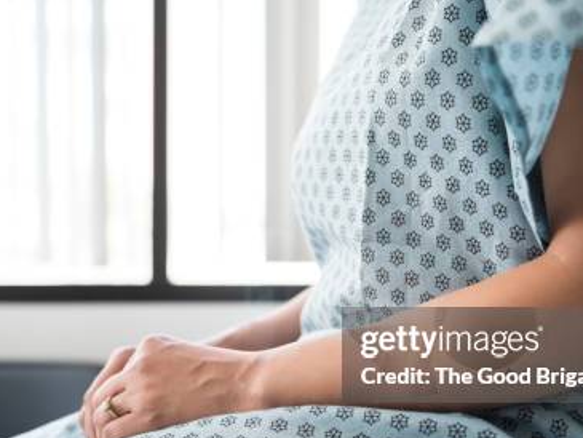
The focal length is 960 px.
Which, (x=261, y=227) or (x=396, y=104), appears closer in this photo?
(x=396, y=104)

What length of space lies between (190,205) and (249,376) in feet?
5.64

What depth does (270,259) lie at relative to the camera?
248 centimetres

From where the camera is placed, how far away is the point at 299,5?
8.05 ft

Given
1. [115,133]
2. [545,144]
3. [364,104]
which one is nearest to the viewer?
[545,144]

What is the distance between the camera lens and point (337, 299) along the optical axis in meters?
0.84

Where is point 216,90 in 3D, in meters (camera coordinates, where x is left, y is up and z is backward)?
(0.19, 0.33, -2.43)

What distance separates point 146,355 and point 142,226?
1667 millimetres

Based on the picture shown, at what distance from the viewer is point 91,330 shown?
91.1 inches

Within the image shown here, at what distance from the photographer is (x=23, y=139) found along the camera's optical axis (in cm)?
236

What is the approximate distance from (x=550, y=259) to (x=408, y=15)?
0.24m

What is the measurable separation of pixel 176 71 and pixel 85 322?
67 cm

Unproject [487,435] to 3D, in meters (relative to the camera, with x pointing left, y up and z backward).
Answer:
(-0.14, -0.15, -0.67)

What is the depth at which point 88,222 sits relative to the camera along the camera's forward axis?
2.41 meters

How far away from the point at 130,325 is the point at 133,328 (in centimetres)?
1

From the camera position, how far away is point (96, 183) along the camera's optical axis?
7.84 ft

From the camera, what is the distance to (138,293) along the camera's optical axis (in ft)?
7.70

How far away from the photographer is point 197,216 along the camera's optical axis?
2449 millimetres

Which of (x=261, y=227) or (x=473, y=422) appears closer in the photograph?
(x=473, y=422)

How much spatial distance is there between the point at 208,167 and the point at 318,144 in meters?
1.58

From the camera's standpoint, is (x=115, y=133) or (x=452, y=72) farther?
(x=115, y=133)

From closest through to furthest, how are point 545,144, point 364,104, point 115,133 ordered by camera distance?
point 545,144 → point 364,104 → point 115,133

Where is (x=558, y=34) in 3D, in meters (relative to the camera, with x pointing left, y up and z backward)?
(-0.15, 0.11, -0.56)
